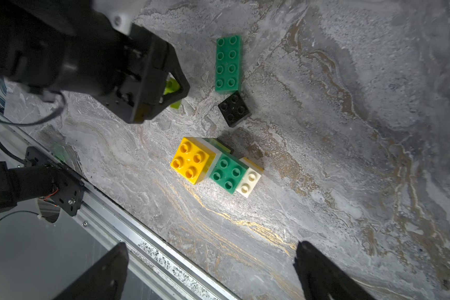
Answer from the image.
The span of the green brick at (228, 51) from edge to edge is 3.3 cm.
